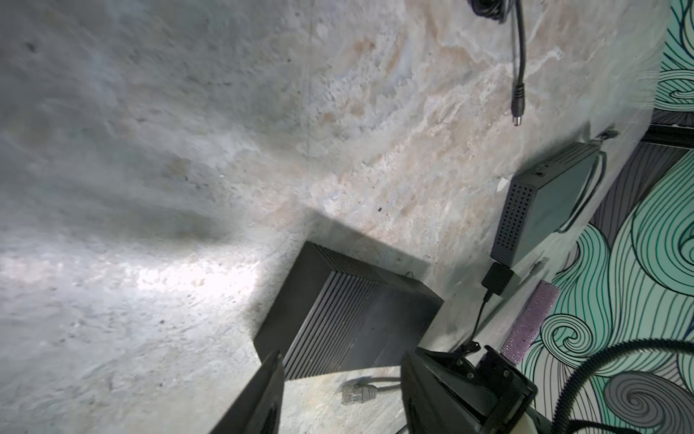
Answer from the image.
Input: Range to the surface at [520, 227] (metres)? Number only.
Output: 0.263
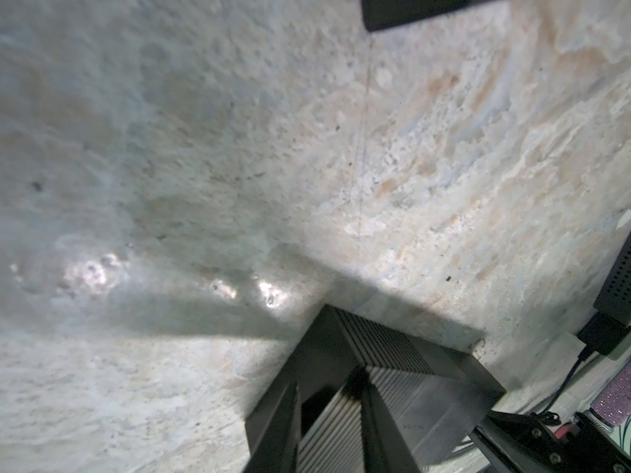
Input: Range to the surface at [503, 199] (metres)? Number only.
Output: 0.120
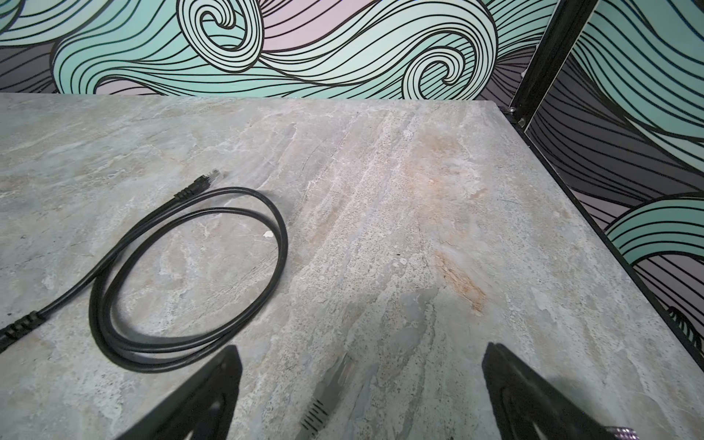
Input: Range to the surface at [235, 77] (metres)? Number only.
Output: 0.396
